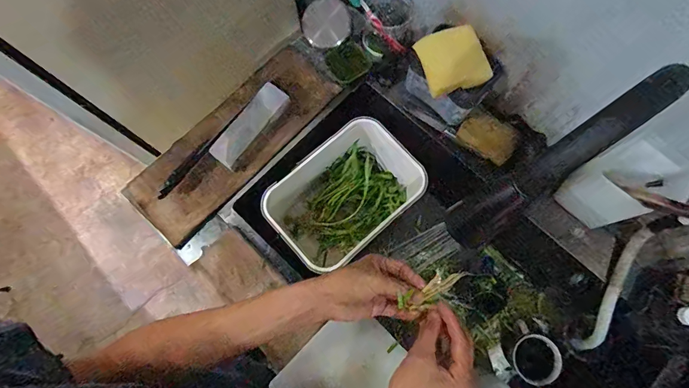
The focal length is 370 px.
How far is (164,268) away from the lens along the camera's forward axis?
5.503 ft

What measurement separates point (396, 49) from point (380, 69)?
0.143 feet

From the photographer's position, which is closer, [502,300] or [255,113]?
[255,113]

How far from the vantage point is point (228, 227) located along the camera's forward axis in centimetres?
65.0

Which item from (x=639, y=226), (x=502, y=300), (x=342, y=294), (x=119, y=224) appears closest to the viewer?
(x=342, y=294)

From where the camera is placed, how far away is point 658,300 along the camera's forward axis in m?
0.61

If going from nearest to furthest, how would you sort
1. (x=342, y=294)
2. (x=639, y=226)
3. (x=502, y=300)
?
(x=342, y=294) → (x=639, y=226) → (x=502, y=300)

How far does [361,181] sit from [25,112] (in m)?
1.71

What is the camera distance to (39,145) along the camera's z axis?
1705 mm

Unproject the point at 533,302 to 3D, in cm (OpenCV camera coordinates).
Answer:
(38.4, 22.1, 74.9)

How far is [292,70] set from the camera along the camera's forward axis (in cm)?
71.2

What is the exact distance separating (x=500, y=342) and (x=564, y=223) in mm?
300

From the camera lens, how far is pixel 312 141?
69.7 centimetres

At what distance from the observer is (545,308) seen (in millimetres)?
735

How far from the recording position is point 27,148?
5.611 ft

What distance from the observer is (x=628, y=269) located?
2.011ft

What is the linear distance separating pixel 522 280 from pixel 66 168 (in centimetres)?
195.2

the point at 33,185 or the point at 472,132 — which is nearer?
the point at 472,132

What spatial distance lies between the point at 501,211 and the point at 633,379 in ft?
1.11

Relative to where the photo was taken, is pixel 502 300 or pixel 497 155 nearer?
pixel 497 155

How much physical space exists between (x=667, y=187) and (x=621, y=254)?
0.14 meters

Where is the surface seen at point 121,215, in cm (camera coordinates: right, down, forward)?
(-92.4, 9.1, 152.8)

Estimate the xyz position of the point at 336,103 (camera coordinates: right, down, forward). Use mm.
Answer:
(-15, -174, 706)
